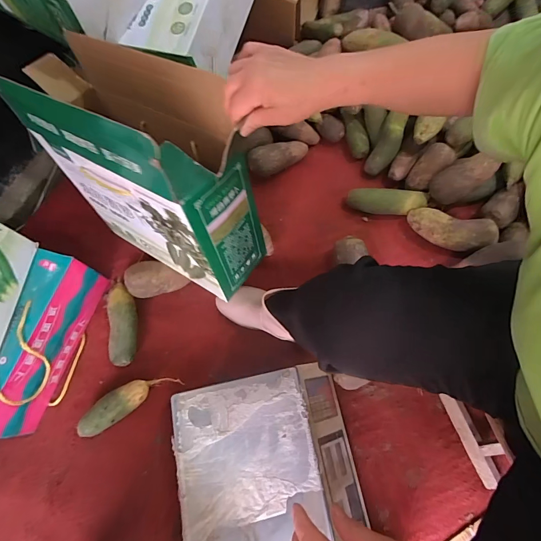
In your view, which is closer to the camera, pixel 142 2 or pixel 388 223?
pixel 142 2

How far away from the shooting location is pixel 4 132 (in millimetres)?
964

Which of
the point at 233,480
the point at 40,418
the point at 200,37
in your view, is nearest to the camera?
the point at 233,480

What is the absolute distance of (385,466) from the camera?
0.635 meters

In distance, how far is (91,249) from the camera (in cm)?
79.7

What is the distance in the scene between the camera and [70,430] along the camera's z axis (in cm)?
69.2

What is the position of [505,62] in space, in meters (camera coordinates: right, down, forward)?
(0.206, -0.182, 0.281)

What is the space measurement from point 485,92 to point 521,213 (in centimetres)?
61.3

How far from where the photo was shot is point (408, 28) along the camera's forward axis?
32.58 inches

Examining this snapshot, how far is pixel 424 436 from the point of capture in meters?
0.651

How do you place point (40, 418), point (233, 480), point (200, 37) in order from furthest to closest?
1. point (40, 418)
2. point (200, 37)
3. point (233, 480)

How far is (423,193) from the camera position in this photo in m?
0.783

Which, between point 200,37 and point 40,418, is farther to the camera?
point 40,418

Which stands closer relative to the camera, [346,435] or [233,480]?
[233,480]

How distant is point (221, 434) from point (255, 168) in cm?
58.1

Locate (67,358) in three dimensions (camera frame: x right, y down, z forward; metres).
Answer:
(-0.425, 0.186, 0.738)

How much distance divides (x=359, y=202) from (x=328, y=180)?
0.392 ft

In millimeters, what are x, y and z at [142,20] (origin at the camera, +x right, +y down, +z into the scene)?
(-235, -464, 645)

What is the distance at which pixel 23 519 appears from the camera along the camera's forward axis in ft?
2.153

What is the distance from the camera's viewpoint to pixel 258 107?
1.206 feet

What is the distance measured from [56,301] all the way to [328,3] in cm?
111.6

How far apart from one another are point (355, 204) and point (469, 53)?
469mm

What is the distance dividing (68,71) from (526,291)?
2.573 ft
